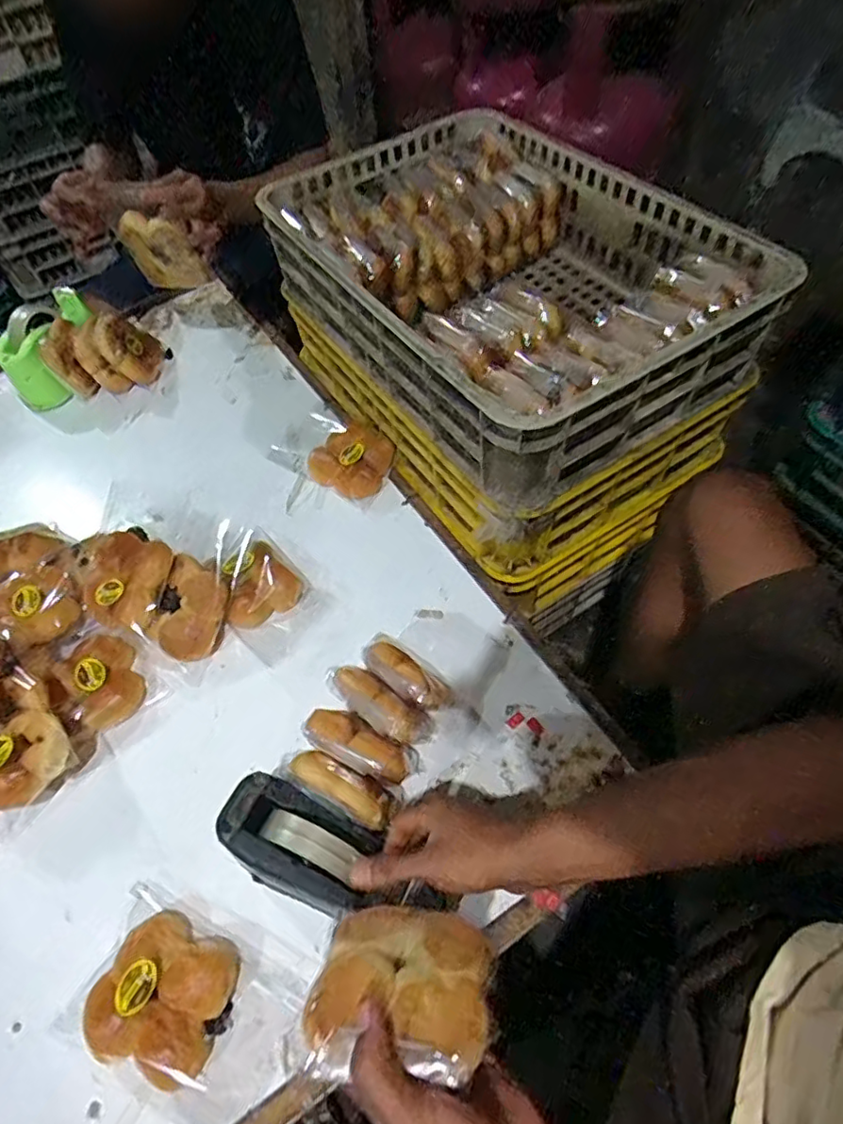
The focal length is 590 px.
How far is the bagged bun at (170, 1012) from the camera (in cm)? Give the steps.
Opposite edges: (185, 914), (100, 1063)
Actual size ~ 15.0 cm
Apparent size = sqrt((185 - 100)**2 + (1063 - 914)**2) = 172 px
Depth = focal length * actual size / apparent size = 590 * 15.0 / 172 = 51.5 cm
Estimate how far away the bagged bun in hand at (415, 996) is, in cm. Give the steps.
Opposite edges: (301, 1019), (491, 1019)
Actual size ~ 11.6 cm
Apparent size = 491 - 301 = 190 px
Depth = focal length * actual size / apparent size = 590 * 11.6 / 190 = 36.0 cm
